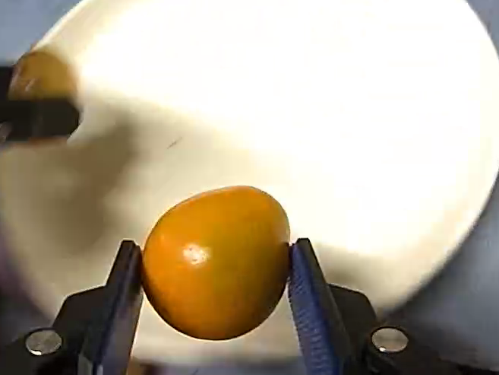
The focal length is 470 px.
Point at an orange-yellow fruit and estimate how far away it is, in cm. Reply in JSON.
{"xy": [214, 261], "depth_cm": 10.4}
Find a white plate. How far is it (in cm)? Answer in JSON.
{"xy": [315, 68], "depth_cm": 23.6}
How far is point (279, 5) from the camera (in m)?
0.267
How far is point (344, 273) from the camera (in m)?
0.168
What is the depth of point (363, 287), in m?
0.156
